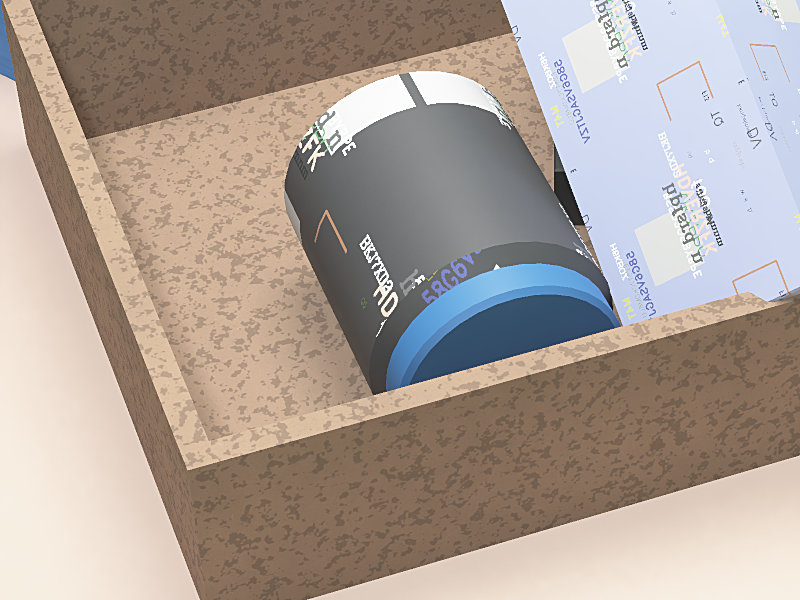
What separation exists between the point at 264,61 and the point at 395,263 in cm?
20.1

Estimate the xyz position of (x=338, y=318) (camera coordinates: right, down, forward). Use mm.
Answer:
(-21, 6, 900)

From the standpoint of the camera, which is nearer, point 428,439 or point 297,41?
point 428,439

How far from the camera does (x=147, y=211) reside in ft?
3.293

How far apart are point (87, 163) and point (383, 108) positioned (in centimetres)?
10.4

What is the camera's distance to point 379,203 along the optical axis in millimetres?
882

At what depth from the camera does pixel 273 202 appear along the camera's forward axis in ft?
3.294

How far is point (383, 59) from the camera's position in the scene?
1059 millimetres

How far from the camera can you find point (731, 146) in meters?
0.855

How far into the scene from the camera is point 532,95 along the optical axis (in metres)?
1.043

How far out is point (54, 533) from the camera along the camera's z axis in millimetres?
892

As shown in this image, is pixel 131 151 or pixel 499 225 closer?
pixel 499 225

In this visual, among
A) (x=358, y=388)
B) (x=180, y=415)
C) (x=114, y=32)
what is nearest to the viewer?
(x=180, y=415)

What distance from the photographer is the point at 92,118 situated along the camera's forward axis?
3.380ft

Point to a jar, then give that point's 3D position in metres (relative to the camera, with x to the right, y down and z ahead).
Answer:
[438, 232], at (0.012, -0.022, 0.862)

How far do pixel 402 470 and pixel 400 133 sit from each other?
124mm

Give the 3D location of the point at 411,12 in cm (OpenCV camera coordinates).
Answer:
(0.5, -11.3, 104.8)

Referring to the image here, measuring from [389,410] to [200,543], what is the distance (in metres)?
0.073
